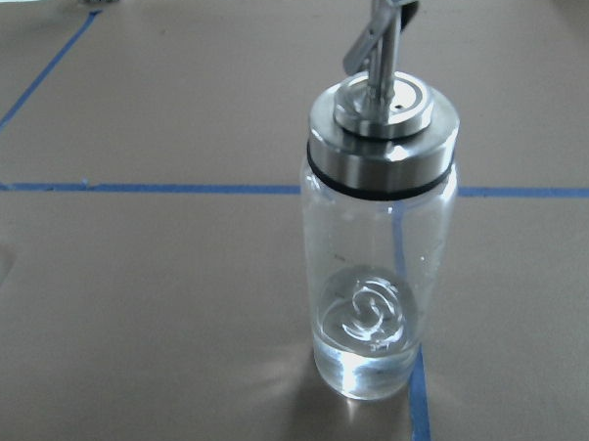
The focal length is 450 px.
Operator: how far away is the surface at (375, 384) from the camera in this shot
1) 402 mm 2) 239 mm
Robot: 2)
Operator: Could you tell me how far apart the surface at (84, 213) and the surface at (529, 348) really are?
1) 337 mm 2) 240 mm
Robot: 1)
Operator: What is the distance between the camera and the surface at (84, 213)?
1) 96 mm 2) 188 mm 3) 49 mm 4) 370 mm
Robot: 4)
